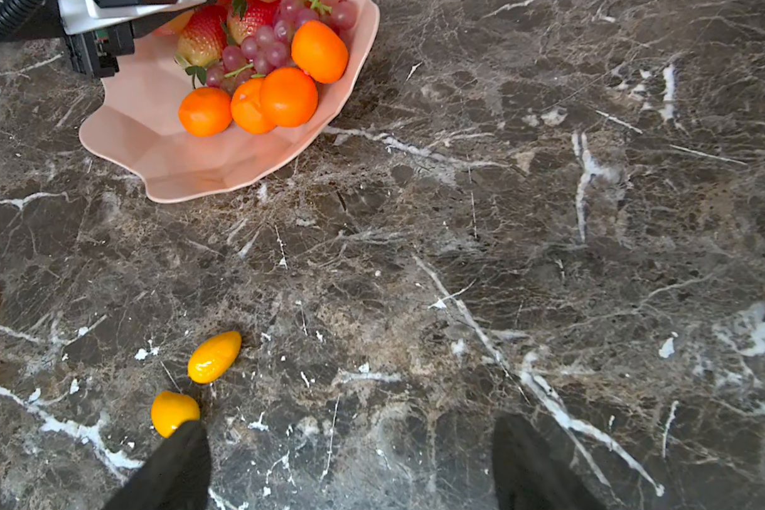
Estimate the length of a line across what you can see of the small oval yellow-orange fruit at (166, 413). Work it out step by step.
True size ≈ 3.0 cm
Opposite edges: (152, 422), (192, 398)
Apparent size = √((192 - 152)² + (422 - 398)²) = 47 px
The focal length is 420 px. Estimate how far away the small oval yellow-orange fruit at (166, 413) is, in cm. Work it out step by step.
Depth = focal length · true size / apparent size = 420 · 3.0 / 47 = 26.8 cm
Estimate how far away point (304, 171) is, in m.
0.337
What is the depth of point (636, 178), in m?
0.267
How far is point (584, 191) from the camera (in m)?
0.273
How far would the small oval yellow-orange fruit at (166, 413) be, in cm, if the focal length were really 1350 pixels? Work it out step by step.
Depth = focal length · true size / apparent size = 1350 · 3.0 / 47 = 86.2 cm
